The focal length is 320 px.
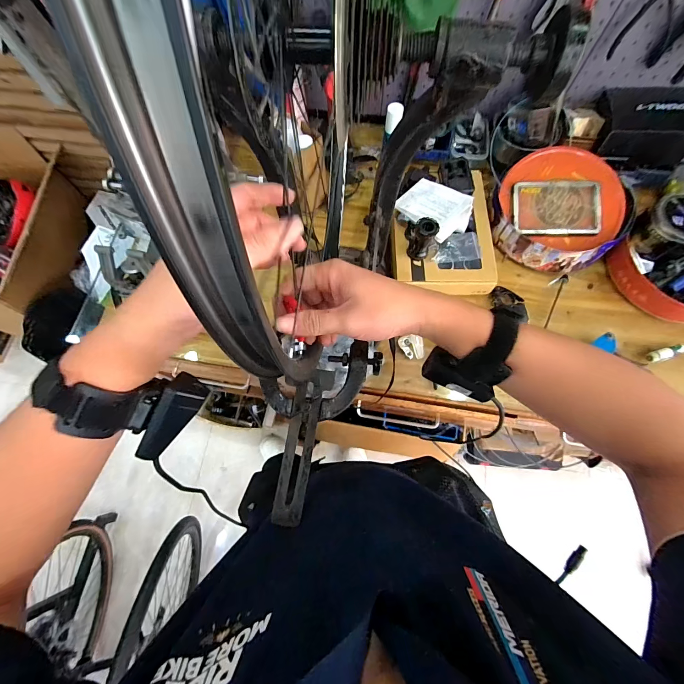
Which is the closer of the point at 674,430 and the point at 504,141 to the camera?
the point at 674,430

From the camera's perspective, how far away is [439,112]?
12.21 inches

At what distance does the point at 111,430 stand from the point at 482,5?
98.0 centimetres

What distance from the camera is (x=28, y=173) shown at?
1.36 meters

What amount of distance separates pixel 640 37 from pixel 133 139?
3.470 ft

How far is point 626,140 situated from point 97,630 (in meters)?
2.27

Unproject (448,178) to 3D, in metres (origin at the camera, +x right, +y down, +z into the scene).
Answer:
(0.255, -0.394, 0.774)

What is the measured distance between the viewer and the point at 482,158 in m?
0.87

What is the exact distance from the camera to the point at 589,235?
73.5cm

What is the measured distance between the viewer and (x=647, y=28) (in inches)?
25.52

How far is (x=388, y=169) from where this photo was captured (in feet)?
1.25

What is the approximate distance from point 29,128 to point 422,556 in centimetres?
201.1

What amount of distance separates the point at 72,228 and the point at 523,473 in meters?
2.25

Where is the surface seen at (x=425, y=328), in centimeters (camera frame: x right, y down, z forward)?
(7.0, -1.1, 27.1)

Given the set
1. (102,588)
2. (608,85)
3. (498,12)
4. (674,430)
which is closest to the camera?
(674,430)

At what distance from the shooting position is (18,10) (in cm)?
44.3

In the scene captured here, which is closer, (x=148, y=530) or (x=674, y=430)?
(x=674, y=430)

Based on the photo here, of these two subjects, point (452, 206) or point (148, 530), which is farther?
point (148, 530)

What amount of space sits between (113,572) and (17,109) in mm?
1873

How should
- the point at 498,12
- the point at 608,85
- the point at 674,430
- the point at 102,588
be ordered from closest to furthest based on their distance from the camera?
the point at 674,430 → the point at 498,12 → the point at 608,85 → the point at 102,588

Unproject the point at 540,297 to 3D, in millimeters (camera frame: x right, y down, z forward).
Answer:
(457, -103, 741)

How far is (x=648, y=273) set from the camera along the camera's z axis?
767 millimetres

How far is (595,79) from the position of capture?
0.75 meters
